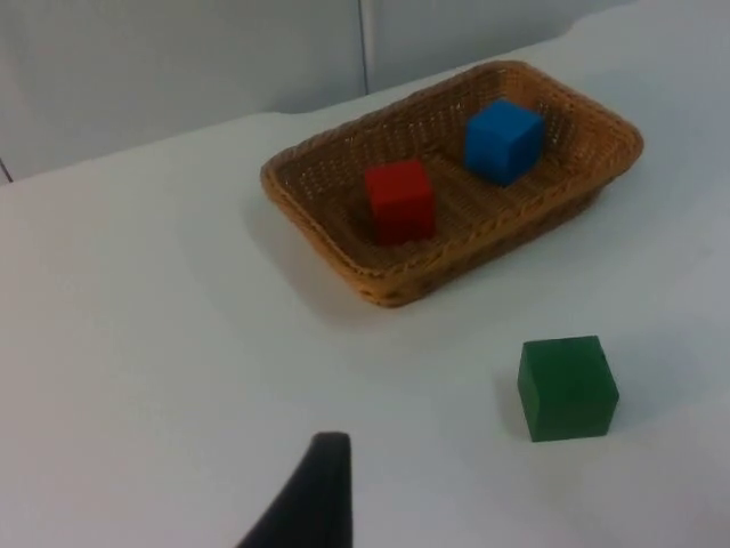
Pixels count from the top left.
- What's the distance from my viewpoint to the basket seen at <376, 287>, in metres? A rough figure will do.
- Its depth is about 0.50 metres.
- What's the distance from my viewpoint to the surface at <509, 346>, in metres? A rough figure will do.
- Its depth is about 0.53 metres.
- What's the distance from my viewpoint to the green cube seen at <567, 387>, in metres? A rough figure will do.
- Its depth is about 0.44 metres.
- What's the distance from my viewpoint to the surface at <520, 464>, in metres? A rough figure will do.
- Its depth is about 0.46 metres.
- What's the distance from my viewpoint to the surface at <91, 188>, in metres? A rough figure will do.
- Its depth is about 0.70 metres.
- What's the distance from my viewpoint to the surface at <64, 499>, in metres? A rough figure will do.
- Its depth is about 0.47 metres.
